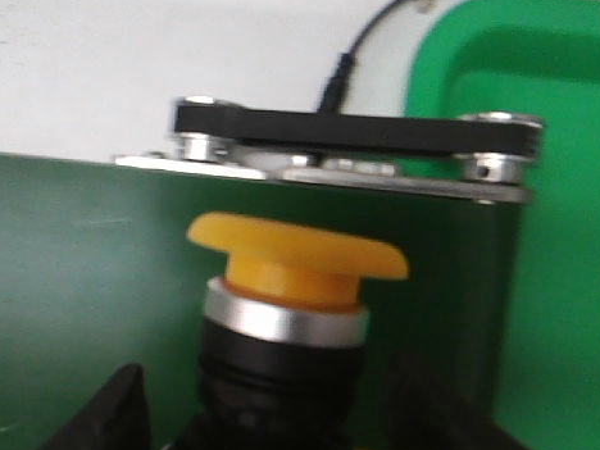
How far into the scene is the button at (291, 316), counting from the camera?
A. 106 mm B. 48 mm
A. 106 mm
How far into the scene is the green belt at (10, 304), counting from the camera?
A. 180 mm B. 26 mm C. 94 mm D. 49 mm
A. 180 mm
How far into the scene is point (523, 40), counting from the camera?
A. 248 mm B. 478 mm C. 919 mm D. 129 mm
A. 248 mm
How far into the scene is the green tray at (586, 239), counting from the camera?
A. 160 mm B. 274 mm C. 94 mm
B. 274 mm
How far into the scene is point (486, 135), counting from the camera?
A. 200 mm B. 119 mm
A. 200 mm
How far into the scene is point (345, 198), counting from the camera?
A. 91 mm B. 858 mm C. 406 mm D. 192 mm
D. 192 mm
